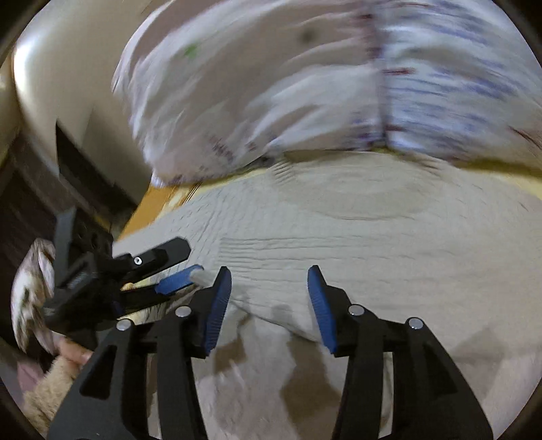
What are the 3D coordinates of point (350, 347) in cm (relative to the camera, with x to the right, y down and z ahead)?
(3.0, 4.7, 6.3)

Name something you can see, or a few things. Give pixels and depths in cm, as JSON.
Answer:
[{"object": "pillow", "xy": [304, 85], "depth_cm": 19.0}]

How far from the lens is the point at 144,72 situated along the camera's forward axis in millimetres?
206

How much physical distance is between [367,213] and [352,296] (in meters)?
0.079

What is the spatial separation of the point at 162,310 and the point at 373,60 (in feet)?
1.242

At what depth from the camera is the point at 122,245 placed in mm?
401

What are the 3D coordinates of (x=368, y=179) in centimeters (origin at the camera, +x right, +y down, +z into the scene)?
(10.3, -4.3, 19.9)

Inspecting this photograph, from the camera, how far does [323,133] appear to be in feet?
0.697

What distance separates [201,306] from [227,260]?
135 millimetres

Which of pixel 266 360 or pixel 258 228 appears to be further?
pixel 258 228

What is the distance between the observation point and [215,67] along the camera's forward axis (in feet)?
0.622

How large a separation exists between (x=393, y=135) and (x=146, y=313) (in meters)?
0.362

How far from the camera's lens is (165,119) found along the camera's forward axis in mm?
261

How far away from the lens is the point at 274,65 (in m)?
0.186

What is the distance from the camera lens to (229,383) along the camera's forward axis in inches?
5.04

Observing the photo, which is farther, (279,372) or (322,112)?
(322,112)

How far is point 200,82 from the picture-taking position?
206 mm

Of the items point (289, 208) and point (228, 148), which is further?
point (228, 148)
